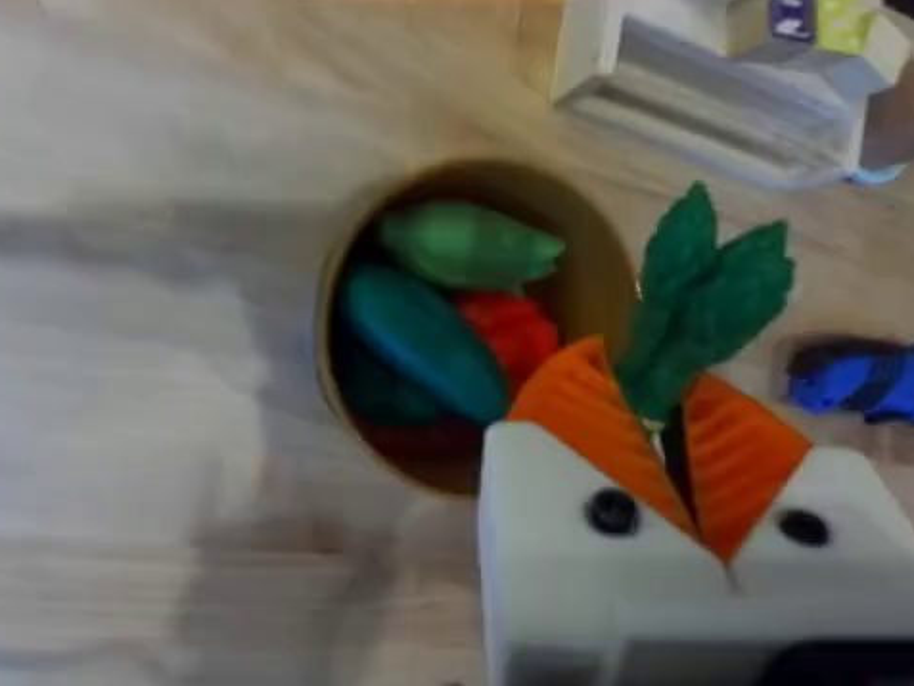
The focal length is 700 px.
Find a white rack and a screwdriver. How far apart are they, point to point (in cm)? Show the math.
White rack: at (725, 83), depth ≈ 38.6 cm
Screwdriver: at (907, 386), depth ≈ 45.0 cm
Gap across the image ≈ 22.2 cm
Depth gap = 45.0 - 38.6 = 6.4 cm
Straight-line distance = sqrt(gap across the image^2 + depth gap^2) = sqrt(22.2^2 + 6.4^2) = 23.1 cm
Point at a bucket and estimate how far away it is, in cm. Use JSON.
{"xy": [355, 380], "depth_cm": 27.9}
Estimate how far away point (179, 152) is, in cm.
31.7
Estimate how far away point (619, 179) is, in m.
0.408
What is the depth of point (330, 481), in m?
0.344
